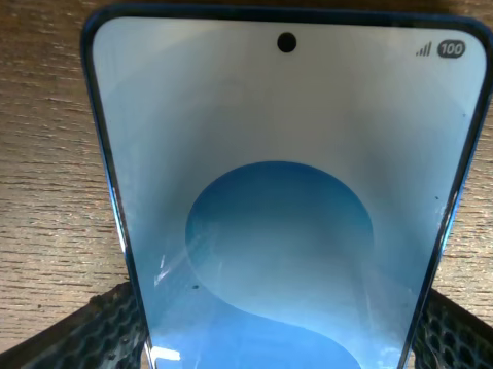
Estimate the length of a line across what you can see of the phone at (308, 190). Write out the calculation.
Actual size ≈ 7.5 cm
Edges: (109, 185), (460, 195)
Size in the image = √((460 − 109)² + (195 − 185)²) = 351 px
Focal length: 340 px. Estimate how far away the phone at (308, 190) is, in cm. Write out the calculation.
Distance from the camera = focal length × actual size ÷ size in the image = 340 × 7.5 ÷ 351 = 7.3 cm
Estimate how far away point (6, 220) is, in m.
0.089
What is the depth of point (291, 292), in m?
0.084
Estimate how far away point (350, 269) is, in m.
0.080
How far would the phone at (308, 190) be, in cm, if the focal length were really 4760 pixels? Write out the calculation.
Distance from the camera = focal length × actual size ÷ size in the image = 4760 × 7.5 ÷ 351 = 101.7 cm
